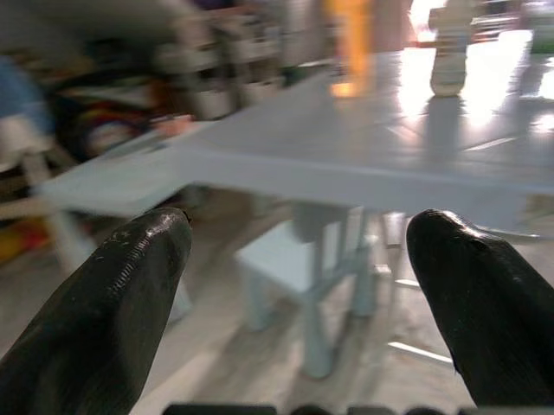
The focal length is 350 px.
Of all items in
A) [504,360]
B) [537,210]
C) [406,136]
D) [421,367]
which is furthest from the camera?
[421,367]

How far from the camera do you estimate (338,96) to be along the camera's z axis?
1.734 feet

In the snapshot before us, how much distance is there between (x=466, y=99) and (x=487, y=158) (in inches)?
7.65

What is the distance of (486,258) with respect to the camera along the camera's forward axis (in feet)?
0.232

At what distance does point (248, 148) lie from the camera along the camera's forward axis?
1.164 feet

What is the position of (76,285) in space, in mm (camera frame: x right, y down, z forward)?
(-36, 14, 62)

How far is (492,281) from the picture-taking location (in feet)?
0.220

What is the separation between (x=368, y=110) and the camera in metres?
0.446

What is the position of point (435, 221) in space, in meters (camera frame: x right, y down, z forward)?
(0.040, 0.004, 0.091)

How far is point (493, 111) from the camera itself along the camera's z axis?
392 millimetres

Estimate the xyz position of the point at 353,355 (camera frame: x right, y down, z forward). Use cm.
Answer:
(20.1, 41.0, 96.6)

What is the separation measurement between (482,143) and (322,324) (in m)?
0.648

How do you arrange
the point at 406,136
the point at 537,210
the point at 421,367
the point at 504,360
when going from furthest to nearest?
the point at 421,367 → the point at 406,136 → the point at 537,210 → the point at 504,360

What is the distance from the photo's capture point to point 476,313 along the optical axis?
71mm

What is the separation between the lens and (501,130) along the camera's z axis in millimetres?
341

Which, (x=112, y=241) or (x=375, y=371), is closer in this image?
(x=112, y=241)

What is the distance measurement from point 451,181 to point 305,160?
0.119m

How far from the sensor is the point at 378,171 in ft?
0.935

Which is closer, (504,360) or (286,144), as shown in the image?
(504,360)

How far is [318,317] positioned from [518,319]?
0.819m

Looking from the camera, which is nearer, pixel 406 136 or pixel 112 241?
pixel 112 241

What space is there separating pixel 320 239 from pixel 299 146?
426mm
